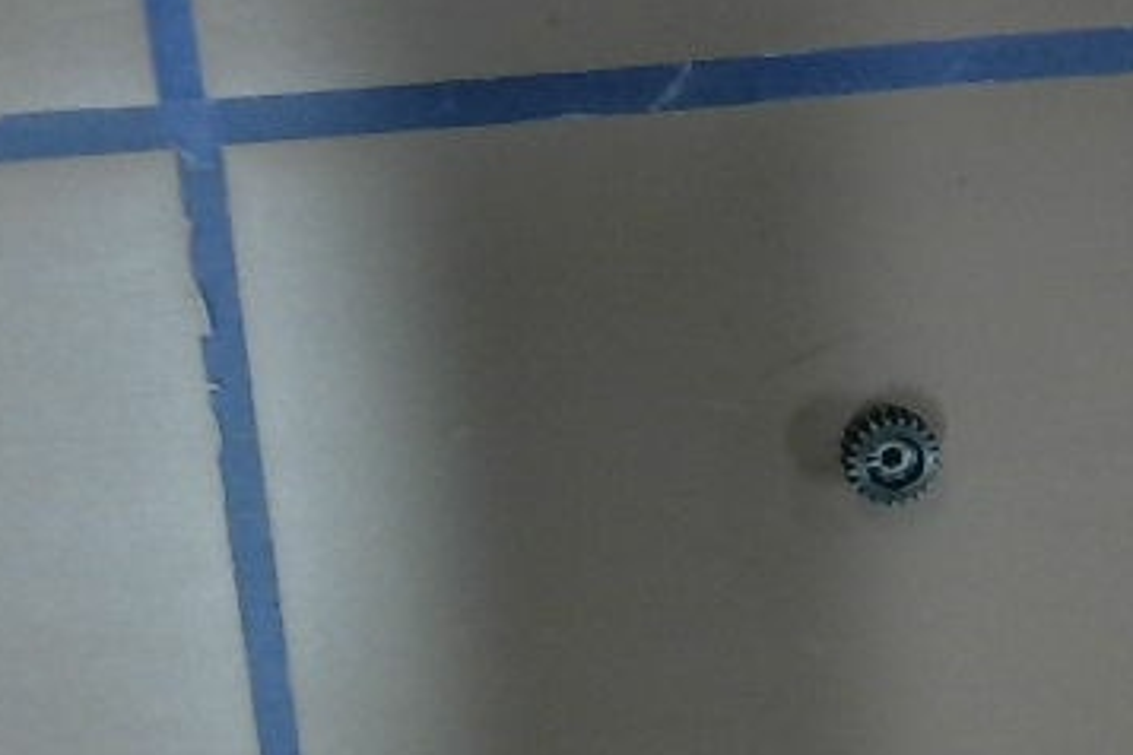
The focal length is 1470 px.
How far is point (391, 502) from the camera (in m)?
0.342
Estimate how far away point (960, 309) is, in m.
0.332
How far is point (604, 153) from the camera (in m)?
0.320
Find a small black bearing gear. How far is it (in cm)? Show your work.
Pixel: (887, 442)
Endpoints: (842, 455), (940, 455)
Size in the image = 940 − 842 = 98 px
Real size ≈ 2.2 cm
Depth = focal length × real size / size in the image = 1470 × 2.2 / 98 = 33.0 cm
